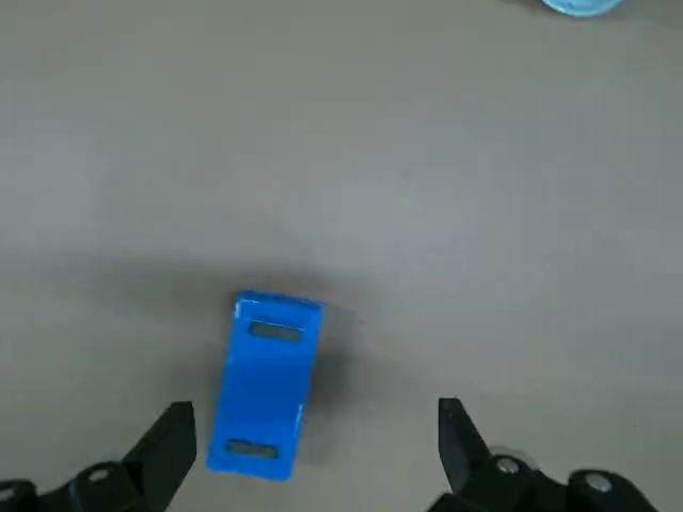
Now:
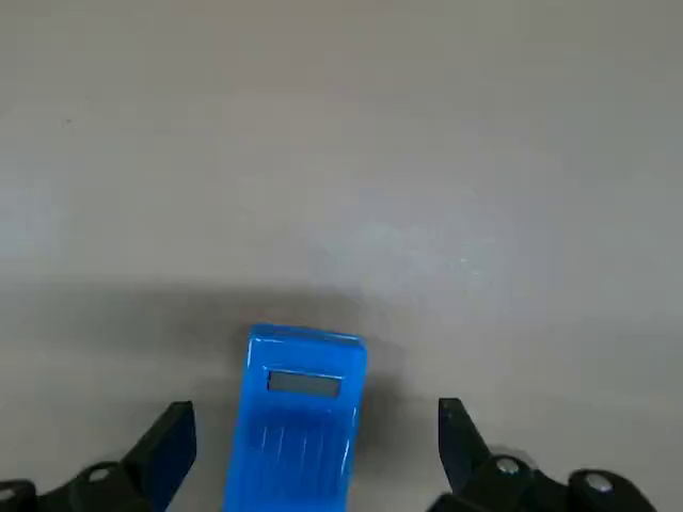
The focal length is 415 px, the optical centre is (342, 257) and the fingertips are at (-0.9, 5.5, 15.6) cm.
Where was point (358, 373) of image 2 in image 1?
[314, 327]
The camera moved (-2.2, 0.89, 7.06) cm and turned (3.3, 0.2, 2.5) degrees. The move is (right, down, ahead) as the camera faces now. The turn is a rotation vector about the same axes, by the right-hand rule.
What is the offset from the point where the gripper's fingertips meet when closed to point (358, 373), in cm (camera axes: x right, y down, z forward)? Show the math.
Match in image 1: (314, 327)
Lens distortion: small
Corrected for the turn = (314, 327) rotated by (-3.3, -0.2, -2.5) degrees = (316, 353)
Parallax in x = 316 - 358 = -42 px
Pixels from centre = 316 - 342 = -26 px
Depth = (focal length * move right - pixels from centre * move ahead) / parallax = (415 * (-2.2) - (-26) * 7.06) / (-42) = (-913 - (-183.56)) / (-42) = -729.44 / (-42) = 17.4 cm
Right of the camera = (x - centre x) * depth / focal length = (358 - 342) * 17.4 / 415 = 0.7 cm
Down from the camera = (y - centre y) * depth / focal length = (373 - 257) * 17.4 / 415 = 4.9 cm
From the fingertips = (right, down, depth) - fingertips = (0.7, 4.9, 17.4) - (-0.9, 5.5, 15.6) = (1.6, -0.6, 1.8) cm
Between the fingers? no
